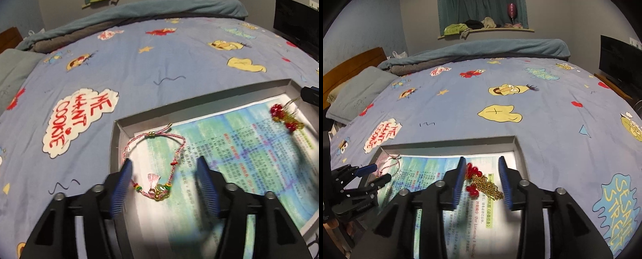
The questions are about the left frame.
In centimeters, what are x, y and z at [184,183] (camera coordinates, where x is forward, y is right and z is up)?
(12.9, 2.4, -5.3)

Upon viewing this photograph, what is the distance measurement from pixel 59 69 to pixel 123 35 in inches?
12.58

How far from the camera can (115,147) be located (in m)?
0.14

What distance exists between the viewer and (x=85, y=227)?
0.05 meters

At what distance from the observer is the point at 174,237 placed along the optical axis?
97mm

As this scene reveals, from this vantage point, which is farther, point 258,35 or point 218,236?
point 258,35

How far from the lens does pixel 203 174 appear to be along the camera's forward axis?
0.10 meters

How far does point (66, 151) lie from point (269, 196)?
227 mm

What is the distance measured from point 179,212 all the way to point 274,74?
0.33 m

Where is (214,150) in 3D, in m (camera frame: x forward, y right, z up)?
(0.144, 0.060, -0.024)

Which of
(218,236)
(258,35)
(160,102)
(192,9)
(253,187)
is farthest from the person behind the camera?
(192,9)

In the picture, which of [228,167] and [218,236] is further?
[228,167]

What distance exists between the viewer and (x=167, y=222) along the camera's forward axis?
0.352 feet

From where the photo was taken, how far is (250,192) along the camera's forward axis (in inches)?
4.27

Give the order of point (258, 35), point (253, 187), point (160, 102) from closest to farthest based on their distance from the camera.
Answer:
point (253, 187), point (160, 102), point (258, 35)

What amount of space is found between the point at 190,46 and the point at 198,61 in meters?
0.10

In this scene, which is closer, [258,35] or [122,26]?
[258,35]

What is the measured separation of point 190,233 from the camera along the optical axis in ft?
0.32

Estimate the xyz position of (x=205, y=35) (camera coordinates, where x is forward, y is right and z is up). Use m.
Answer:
(0.402, 0.161, 0.338)

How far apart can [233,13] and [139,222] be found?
48.65 inches

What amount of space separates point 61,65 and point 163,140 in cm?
52.1

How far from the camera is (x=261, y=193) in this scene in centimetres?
10.4

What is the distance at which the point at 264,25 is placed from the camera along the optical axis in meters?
0.97
